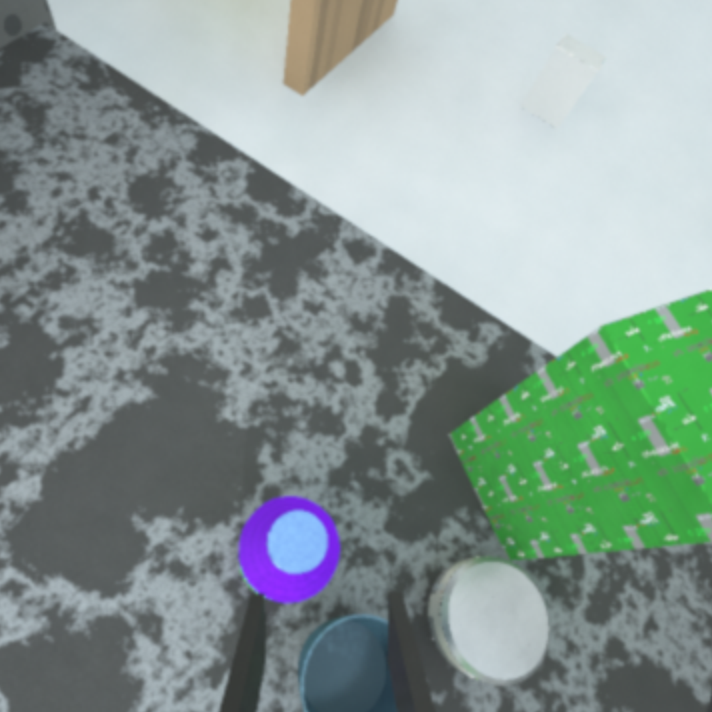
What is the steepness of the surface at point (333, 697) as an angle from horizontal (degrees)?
0

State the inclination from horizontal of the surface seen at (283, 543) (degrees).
0

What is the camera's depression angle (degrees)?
62

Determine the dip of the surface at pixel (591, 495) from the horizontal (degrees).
90

